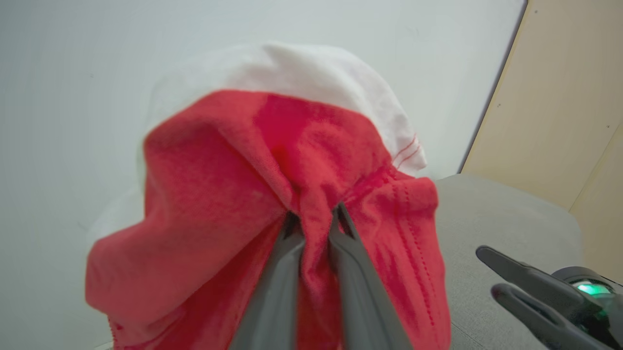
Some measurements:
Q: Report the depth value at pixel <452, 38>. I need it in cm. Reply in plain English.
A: Looking through the camera, pixel <452, 38> is about 85.2 cm away.
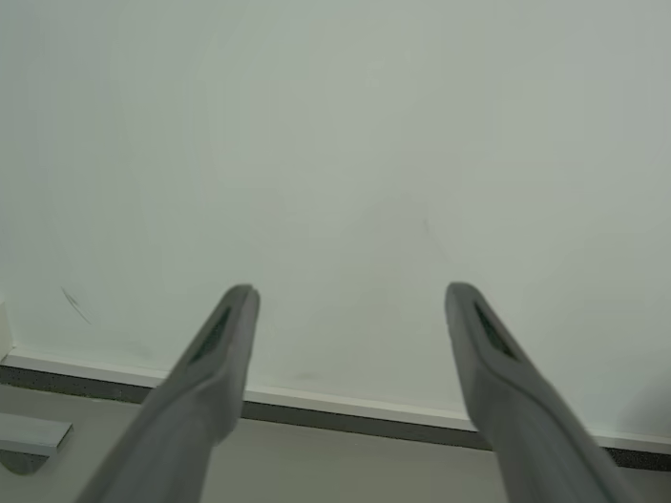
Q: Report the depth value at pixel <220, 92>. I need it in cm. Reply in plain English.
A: Looking through the camera, pixel <220, 92> is about 53.0 cm away.
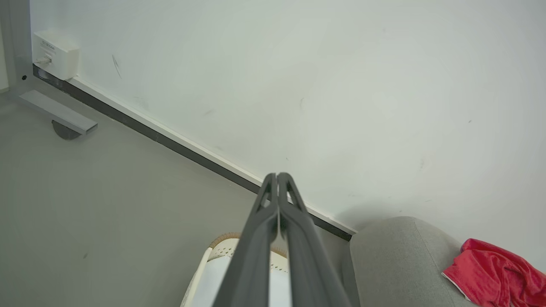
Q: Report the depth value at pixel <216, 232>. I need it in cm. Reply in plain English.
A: Looking through the camera, pixel <216, 232> is about 58.2 cm away.
